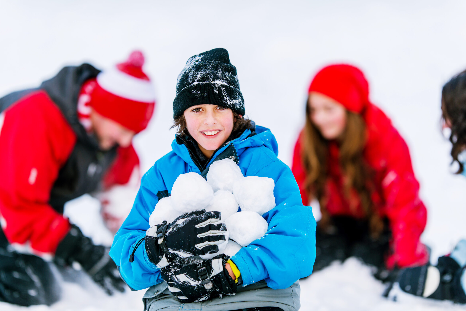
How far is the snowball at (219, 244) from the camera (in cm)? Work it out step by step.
Edge pixels: (221, 230), (208, 259)
Actual size ~ 6.8 cm
Size in the image = sqrt((221 - 208)**2 + (259 - 230)**2) = 32 px
Focal length ~ 1380 px
Depth = focal length * actual size / size in the image = 1380 * 6.8 / 32 = 293.2 cm
